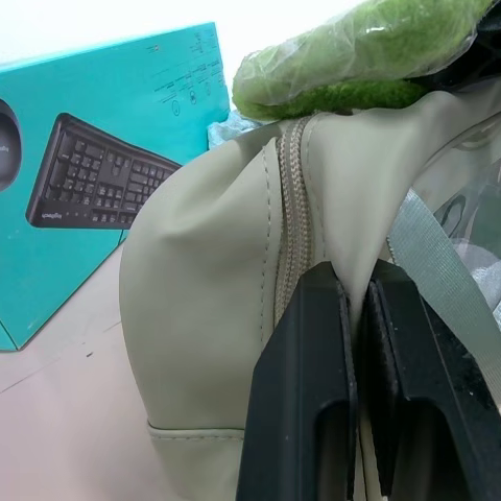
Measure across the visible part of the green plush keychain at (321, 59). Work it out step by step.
Real size ≈ 5.7 cm
Opposite edges: (241, 67), (467, 46)
Size in pixels = sqrt((467 - 241)^2 + (67 - 46)^2) = 227 px
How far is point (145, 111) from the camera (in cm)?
39.3
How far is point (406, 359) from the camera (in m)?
0.063
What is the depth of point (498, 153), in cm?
17.2
